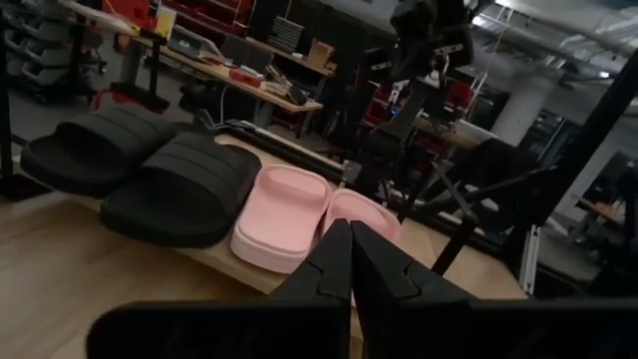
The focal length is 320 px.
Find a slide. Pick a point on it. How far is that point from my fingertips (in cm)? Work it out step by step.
Where the fingertips would meet: at (350, 239), depth: about 11.0 cm
Slide: at (286, 204), depth: about 38.9 cm
Ahead = object depth - fingertip depth = 38.9 - 11.0 = 27.9 cm
Right of the fingertips: about -5.1 cm
Down from the fingertips: about 0.8 cm
Straight-line distance = sqrt(ahead^2 + right^2 + down^2) = sqrt(27.9^2 + (-5.1)^2 + 0.8^2) = 28.4 cm
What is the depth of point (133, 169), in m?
0.33
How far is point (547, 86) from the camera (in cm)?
439.0
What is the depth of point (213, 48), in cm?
213.6
